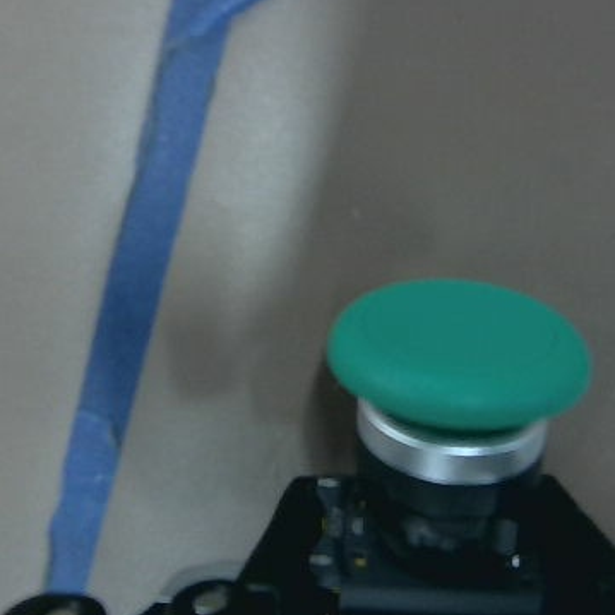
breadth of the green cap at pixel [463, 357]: 0.041 m.
